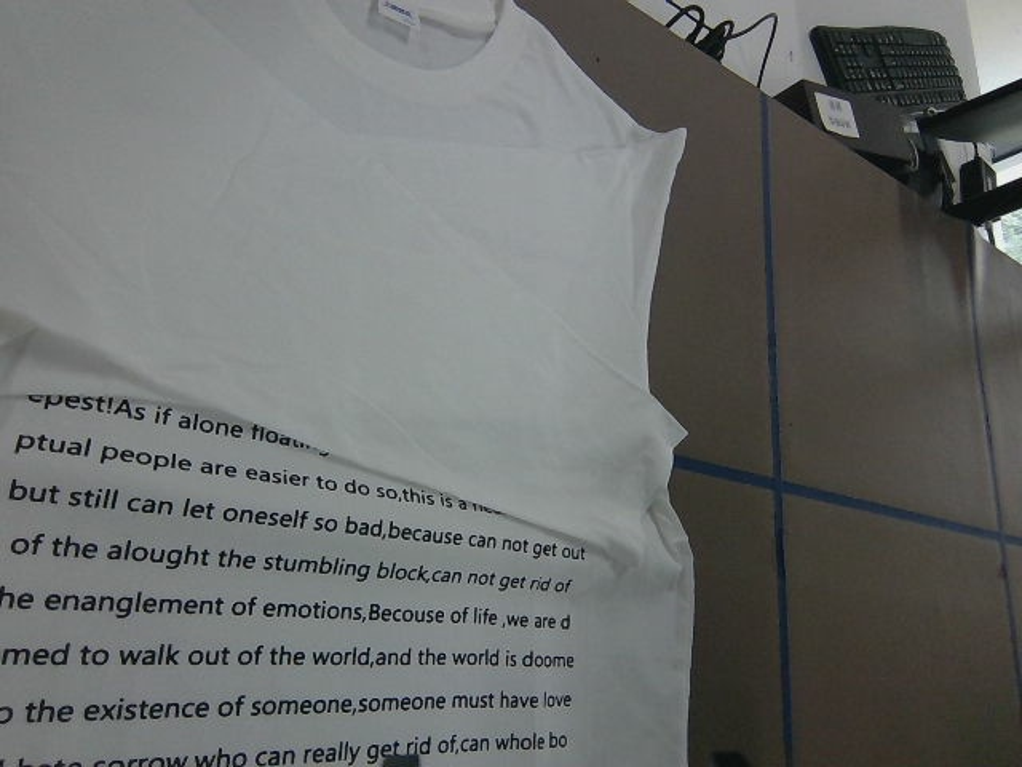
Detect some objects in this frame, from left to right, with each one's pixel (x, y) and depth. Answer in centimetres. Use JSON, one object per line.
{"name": "white t-shirt", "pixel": [347, 238], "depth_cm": 44.1}
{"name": "black cable", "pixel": [713, 43], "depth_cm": 79.3}
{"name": "black keyboard", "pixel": [912, 69], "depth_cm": 118.6}
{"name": "black power adapter", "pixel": [976, 176], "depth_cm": 121.8}

